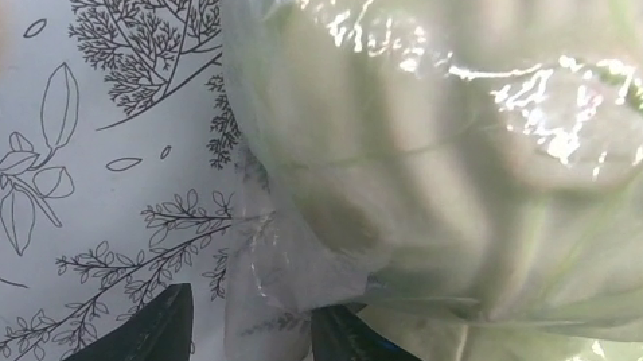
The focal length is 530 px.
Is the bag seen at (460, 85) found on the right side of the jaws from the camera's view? Yes.
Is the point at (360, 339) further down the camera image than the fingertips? Yes.
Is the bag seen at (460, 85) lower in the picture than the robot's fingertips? No.
